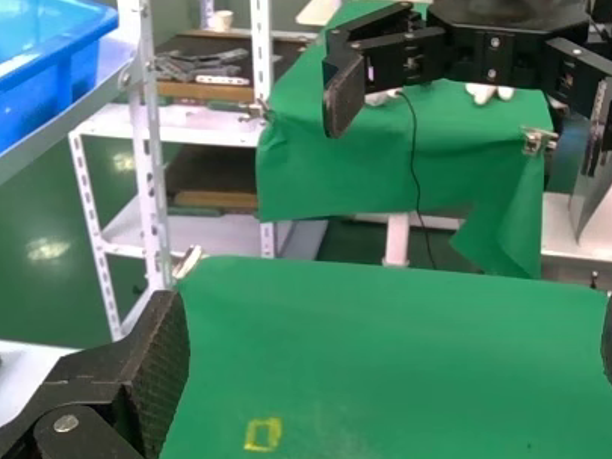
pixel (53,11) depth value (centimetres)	53
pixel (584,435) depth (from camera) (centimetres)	55
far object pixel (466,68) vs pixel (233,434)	pixel (233,434)
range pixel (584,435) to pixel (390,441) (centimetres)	17
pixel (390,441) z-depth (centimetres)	55
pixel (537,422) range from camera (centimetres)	57
